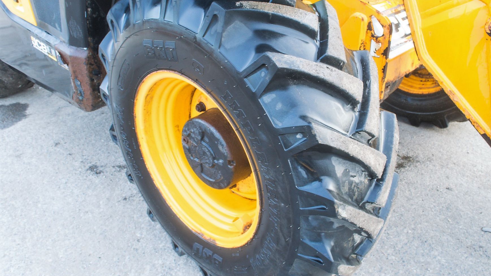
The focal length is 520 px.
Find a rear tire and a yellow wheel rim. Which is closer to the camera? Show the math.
Rear tire: pixel (271, 119), depth: about 117.9 cm
Yellow wheel rim: pixel (176, 171), depth: about 168.7 cm
Compare the depths: 117.9 < 168.7
Closer: rear tire
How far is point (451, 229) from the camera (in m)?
1.925
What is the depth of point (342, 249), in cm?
129.8
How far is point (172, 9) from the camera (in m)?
1.262
